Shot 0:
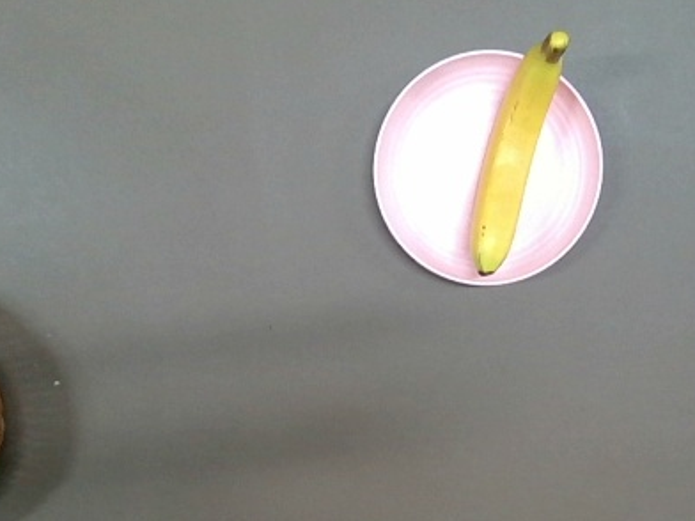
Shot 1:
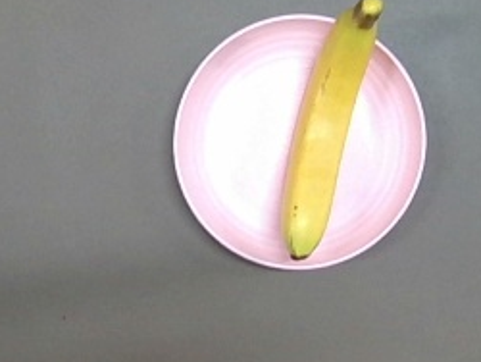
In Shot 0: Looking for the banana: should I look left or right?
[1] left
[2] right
2
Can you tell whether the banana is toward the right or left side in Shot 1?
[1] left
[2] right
2
